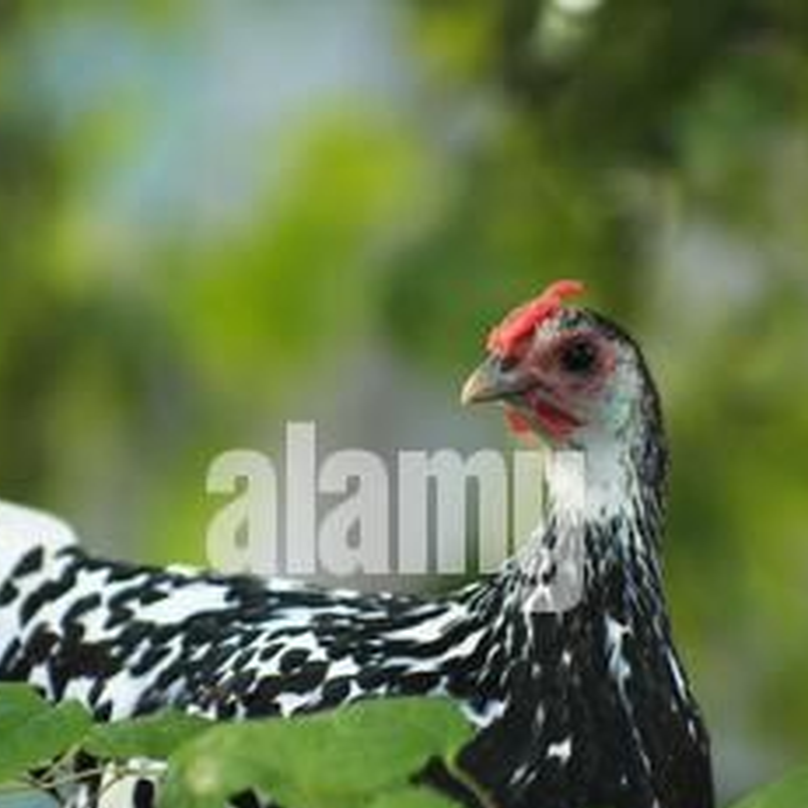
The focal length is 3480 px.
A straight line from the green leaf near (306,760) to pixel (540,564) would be 37 cm long.
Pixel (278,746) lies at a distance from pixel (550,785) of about 29 cm.
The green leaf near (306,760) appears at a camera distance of 124 cm.
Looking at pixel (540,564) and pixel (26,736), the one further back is pixel (540,564).
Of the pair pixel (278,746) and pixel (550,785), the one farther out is pixel (550,785).
